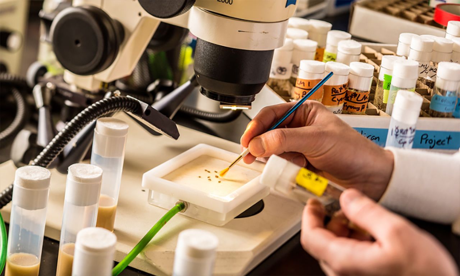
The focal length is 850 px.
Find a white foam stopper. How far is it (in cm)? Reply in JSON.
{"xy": [32, 177], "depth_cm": 59.8}
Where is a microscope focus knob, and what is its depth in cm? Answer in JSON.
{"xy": [85, 39], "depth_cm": 74.4}
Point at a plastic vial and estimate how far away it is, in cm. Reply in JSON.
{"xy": [109, 165], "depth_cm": 66.9}
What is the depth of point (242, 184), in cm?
69.6
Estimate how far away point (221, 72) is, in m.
0.657
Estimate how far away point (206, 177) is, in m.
0.703
